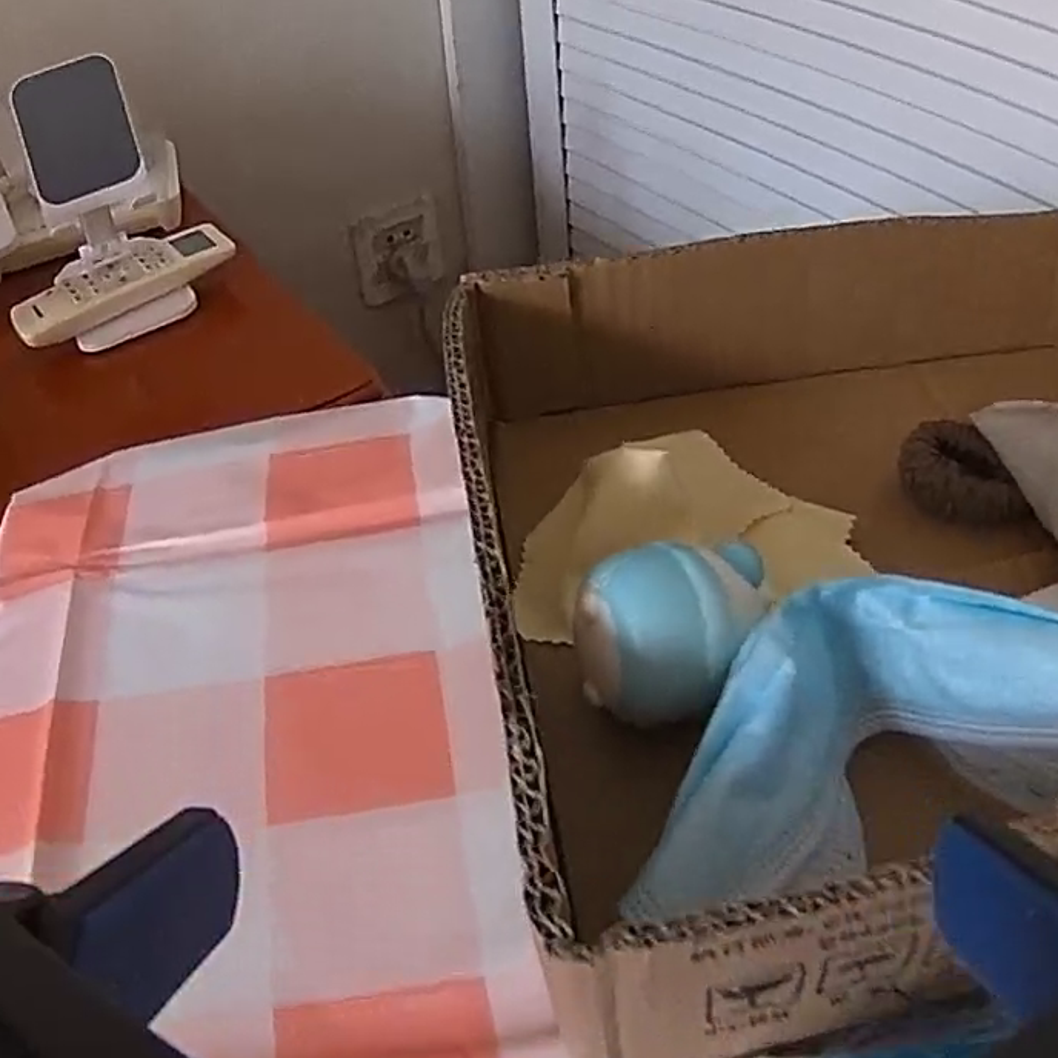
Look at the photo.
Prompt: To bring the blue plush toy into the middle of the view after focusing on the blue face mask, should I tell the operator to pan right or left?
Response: Left

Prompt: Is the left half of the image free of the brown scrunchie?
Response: Yes

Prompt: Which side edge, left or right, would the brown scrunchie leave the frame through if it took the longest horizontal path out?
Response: Left

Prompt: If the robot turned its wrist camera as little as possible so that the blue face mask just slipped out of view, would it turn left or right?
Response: Left

